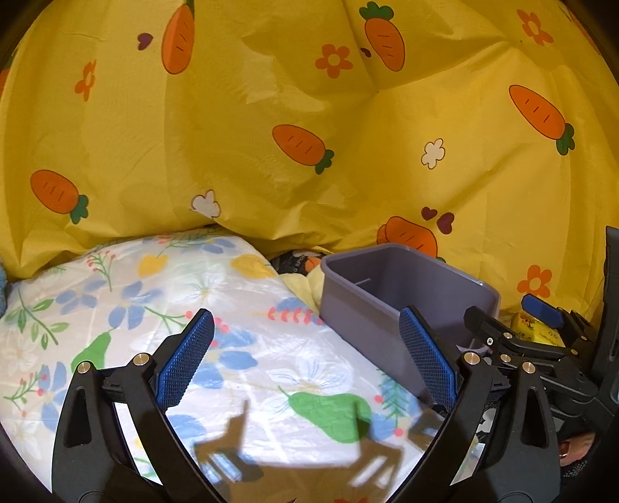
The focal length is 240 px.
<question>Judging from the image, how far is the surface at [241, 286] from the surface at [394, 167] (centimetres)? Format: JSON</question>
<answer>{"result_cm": 42}</answer>
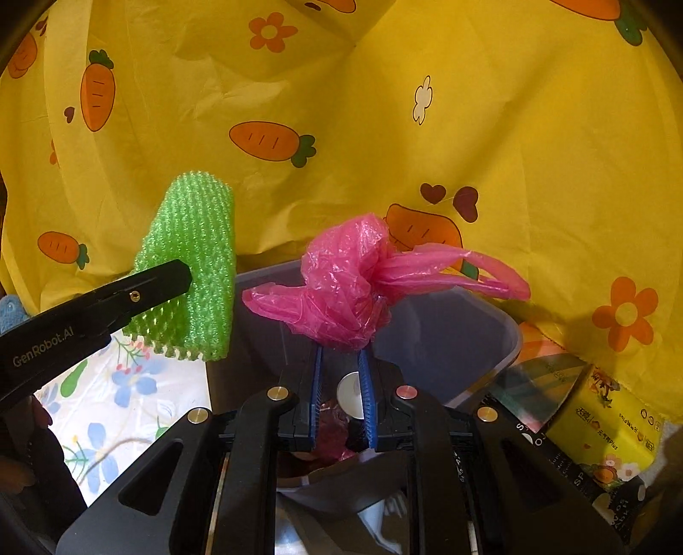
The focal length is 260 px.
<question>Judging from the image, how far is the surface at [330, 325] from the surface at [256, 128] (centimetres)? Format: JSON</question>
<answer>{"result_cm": 46}</answer>
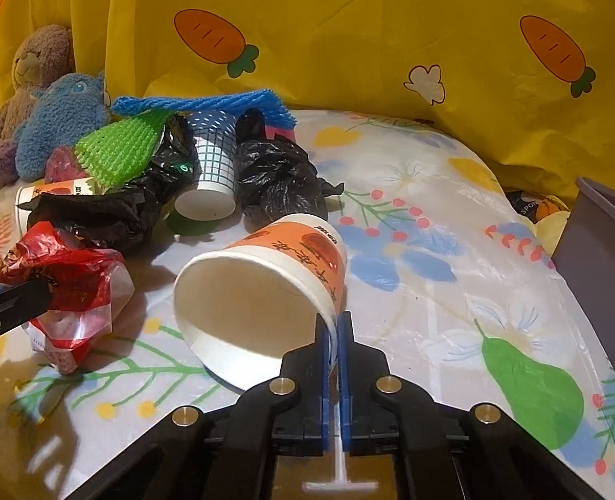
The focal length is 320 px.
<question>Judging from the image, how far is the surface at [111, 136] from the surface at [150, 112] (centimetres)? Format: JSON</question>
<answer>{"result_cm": 4}</answer>
